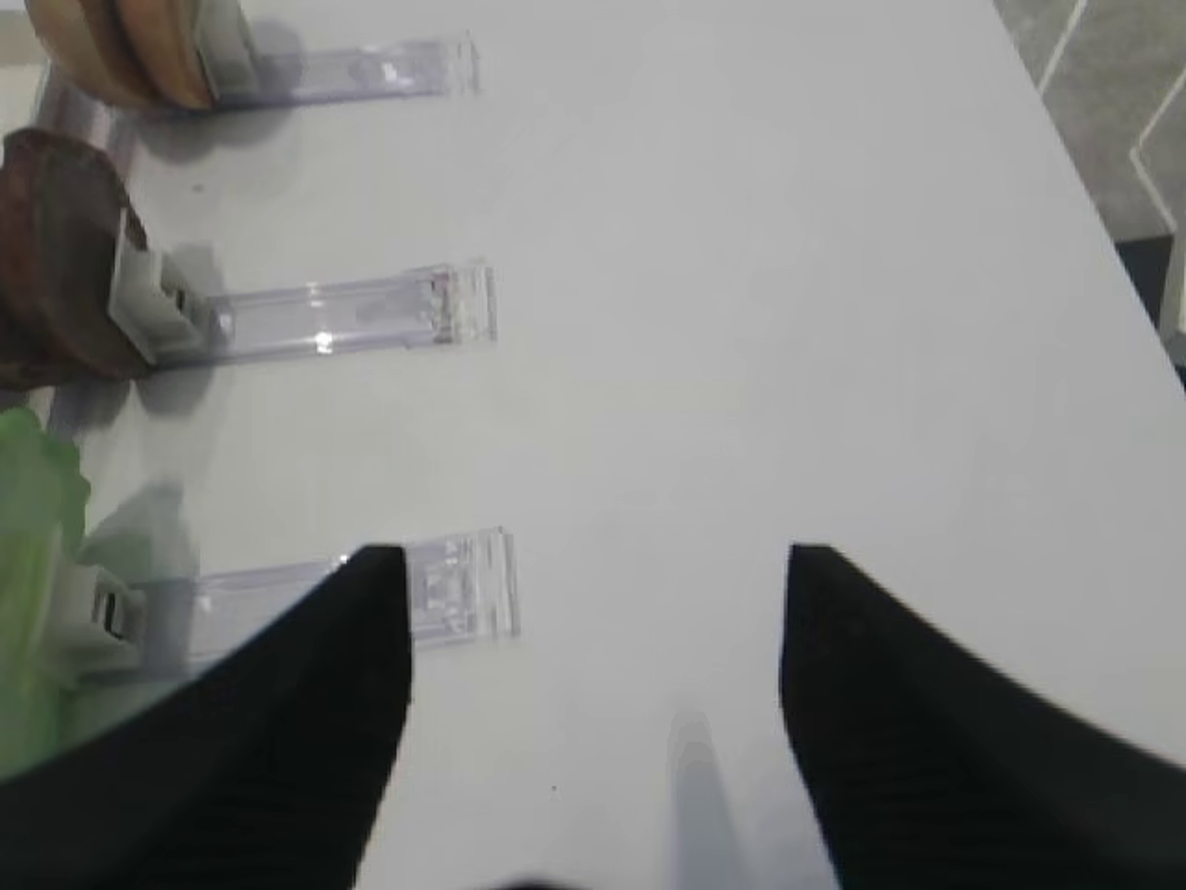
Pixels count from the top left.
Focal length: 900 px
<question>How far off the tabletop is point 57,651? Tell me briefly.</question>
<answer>Its height is 3.5 cm.</answer>
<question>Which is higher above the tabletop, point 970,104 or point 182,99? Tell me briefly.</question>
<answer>It's point 182,99.</answer>
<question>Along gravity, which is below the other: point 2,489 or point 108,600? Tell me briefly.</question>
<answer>Point 108,600 is lower.</answer>
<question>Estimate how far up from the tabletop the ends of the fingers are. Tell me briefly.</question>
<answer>I'd estimate 19.1 cm.</answer>
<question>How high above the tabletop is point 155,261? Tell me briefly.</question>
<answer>Its height is 4.4 cm.</answer>
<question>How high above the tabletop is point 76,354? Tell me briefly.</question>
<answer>Its height is 5.2 cm.</answer>
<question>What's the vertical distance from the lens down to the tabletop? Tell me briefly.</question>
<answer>It's 31.0 cm up.</answer>
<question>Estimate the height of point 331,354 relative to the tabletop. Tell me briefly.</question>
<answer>Its height is 0.0 cm.</answer>
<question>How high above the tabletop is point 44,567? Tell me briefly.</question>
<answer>It's 5.6 cm up.</answer>
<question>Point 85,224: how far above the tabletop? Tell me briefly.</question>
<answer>It's 6.8 cm up.</answer>
